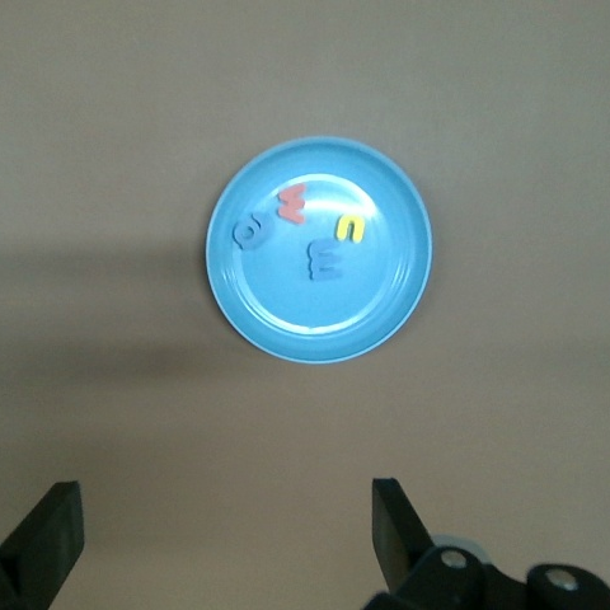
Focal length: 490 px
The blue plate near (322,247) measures 195 millimeters across.
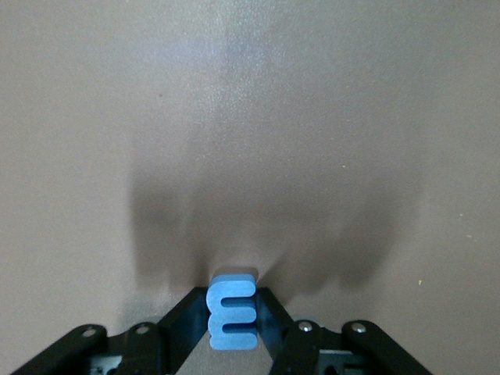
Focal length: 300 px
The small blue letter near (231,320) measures 21 millimeters across.
